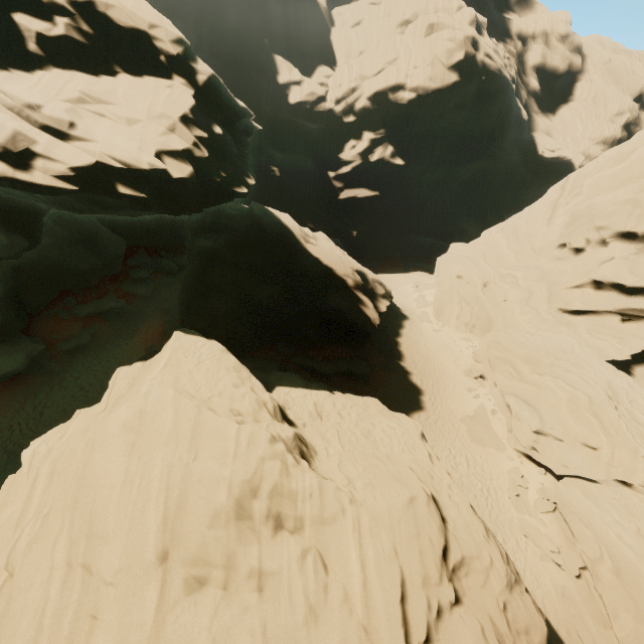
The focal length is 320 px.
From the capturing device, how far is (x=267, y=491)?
8.74 metres

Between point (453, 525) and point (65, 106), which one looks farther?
point (65, 106)

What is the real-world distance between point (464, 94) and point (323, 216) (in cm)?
3043

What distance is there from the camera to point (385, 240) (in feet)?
200

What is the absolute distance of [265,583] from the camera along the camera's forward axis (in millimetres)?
7734

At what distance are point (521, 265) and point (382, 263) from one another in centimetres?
3182

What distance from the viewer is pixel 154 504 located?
7559 millimetres

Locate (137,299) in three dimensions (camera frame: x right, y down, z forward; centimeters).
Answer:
(-1848, -227, 3222)

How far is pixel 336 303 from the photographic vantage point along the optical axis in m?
25.7

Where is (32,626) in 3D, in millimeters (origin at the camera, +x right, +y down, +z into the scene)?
(-6479, 6817, 7211)

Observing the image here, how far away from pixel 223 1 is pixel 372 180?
35.0m

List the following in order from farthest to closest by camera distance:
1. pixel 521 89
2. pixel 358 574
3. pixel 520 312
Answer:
1. pixel 521 89
2. pixel 520 312
3. pixel 358 574

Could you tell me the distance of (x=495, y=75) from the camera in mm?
52969

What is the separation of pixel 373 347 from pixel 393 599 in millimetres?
21531

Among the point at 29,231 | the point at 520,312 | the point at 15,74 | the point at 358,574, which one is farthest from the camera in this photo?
the point at 520,312

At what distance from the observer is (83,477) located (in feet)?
25.2

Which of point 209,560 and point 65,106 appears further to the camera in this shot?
point 65,106

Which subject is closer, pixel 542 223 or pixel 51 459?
pixel 51 459

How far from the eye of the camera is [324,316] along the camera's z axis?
26125 mm

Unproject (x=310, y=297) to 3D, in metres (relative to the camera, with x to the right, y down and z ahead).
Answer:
(-0.94, -1.99, 26.05)

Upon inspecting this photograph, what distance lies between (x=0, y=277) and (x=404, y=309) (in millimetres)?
35495

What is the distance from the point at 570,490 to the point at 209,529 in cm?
2020

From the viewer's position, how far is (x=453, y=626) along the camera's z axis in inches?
345
